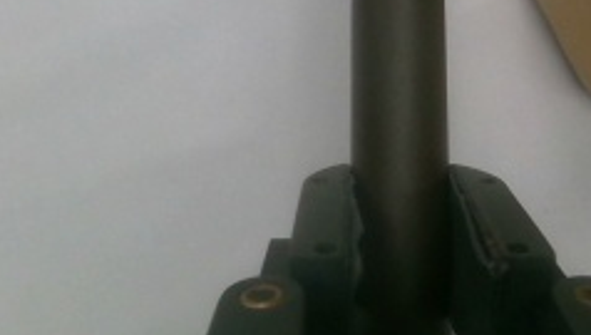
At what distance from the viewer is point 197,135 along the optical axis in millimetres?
135

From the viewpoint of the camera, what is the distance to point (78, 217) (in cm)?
13.0

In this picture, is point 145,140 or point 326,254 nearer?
point 326,254

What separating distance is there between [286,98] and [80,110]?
0.050 metres

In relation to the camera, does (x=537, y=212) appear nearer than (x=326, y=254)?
No

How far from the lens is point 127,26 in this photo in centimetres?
14.1

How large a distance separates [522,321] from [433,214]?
0.023 metres

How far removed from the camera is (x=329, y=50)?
0.140 metres

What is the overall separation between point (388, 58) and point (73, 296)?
0.089 metres

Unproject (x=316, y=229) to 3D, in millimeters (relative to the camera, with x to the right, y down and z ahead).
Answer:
(3, 9, 80)

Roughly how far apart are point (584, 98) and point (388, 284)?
90mm

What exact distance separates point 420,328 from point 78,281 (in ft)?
0.267

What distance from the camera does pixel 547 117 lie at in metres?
0.136

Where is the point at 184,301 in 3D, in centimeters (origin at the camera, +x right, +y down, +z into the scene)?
(-2.5, 3.1, 12.5)

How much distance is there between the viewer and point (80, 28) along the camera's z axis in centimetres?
14.1

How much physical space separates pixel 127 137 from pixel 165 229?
0.024 metres

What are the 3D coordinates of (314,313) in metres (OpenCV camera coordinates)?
(0.003, 0.020, 0.074)

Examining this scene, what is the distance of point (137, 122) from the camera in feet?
0.444

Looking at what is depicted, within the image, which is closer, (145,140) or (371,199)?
(371,199)

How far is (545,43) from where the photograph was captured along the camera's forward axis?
0.464 ft

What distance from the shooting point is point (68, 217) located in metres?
0.130
